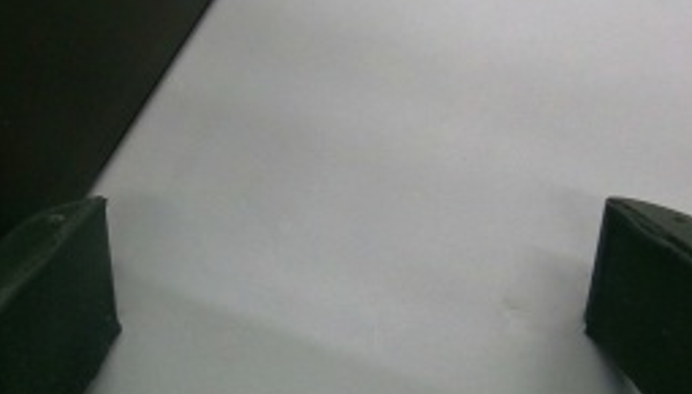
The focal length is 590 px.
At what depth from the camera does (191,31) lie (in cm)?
16.9

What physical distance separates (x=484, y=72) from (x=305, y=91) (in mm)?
50

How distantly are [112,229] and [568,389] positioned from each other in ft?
0.357

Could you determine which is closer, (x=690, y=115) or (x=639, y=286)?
(x=639, y=286)

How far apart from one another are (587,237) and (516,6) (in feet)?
0.243

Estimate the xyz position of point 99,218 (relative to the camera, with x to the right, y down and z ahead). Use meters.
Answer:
(-0.040, 0.003, 0.093)

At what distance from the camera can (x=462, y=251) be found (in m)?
0.141

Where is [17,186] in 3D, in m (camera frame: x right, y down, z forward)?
(-0.069, -0.002, 0.119)

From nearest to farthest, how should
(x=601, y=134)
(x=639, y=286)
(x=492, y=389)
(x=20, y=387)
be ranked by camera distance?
(x=20, y=387), (x=639, y=286), (x=492, y=389), (x=601, y=134)

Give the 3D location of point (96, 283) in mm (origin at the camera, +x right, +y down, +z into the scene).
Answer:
(-40, 14, 92)

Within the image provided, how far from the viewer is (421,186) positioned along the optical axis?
0.149m

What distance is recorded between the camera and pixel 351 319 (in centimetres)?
13.3

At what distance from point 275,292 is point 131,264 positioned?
0.035 meters

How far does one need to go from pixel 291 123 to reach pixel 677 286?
0.328 feet

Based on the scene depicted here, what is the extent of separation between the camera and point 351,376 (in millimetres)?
127

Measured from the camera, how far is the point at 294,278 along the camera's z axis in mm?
137

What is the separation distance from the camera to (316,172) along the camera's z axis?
150 millimetres

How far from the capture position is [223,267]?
0.138 metres

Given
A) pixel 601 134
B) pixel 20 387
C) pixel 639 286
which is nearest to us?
pixel 20 387

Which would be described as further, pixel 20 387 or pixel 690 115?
pixel 690 115

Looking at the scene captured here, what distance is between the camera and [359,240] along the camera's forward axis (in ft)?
0.464

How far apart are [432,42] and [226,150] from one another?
2.63 inches

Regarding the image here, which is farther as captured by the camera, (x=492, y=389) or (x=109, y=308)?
(x=492, y=389)
